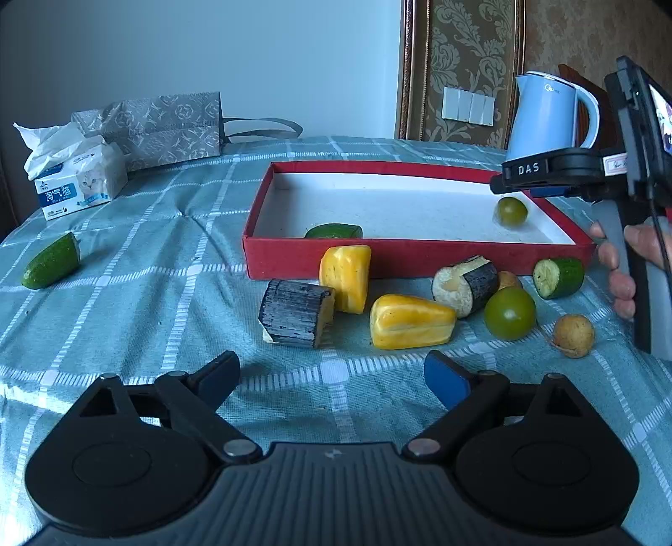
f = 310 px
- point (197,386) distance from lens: 0.095 metres
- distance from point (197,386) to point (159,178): 0.432 metres
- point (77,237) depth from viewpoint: 0.269 metres
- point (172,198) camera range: 0.341 metres
